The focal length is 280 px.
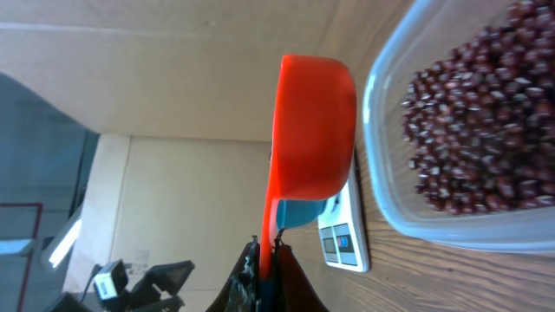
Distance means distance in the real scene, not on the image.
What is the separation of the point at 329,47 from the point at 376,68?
377 mm

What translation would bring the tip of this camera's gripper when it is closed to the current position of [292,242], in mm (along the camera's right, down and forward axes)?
(54, 233, 767)

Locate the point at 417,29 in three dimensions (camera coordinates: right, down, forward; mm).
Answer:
(77, -68, 152)

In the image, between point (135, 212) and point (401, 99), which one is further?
point (135, 212)

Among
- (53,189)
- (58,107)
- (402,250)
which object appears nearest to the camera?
(402,250)

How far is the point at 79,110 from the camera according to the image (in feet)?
2.889

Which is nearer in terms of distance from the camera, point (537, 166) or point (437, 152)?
point (537, 166)

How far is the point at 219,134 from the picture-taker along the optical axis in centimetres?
112.9

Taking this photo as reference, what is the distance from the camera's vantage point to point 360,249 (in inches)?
14.06

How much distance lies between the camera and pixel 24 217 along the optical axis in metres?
2.512

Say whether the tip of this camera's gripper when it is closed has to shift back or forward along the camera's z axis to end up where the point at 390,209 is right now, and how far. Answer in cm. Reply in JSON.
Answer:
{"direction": "forward", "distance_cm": 7.9}

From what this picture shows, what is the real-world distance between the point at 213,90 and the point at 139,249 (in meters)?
0.739

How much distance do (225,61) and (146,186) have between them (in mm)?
729

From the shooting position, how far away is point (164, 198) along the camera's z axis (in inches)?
45.36

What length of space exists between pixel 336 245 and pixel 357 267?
6.8cm

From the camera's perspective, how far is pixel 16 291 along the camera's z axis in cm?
240.1

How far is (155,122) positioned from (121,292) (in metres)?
0.674

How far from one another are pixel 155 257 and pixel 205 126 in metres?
0.567

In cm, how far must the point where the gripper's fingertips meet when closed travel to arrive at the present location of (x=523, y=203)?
11.4

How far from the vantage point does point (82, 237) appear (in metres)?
1.077

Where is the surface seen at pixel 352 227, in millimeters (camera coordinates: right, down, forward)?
(101, 95, 366)

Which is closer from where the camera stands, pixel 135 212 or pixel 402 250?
pixel 402 250

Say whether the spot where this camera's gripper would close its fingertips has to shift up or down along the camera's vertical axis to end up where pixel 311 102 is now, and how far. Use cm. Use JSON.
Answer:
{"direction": "up", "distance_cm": 5.1}

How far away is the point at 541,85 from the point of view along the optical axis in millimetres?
117

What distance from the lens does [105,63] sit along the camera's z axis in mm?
646

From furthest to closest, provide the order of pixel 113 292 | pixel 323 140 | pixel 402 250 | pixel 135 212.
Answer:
pixel 135 212
pixel 113 292
pixel 402 250
pixel 323 140

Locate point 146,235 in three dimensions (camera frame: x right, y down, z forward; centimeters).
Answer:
(-51.3, 32.2, 112.1)
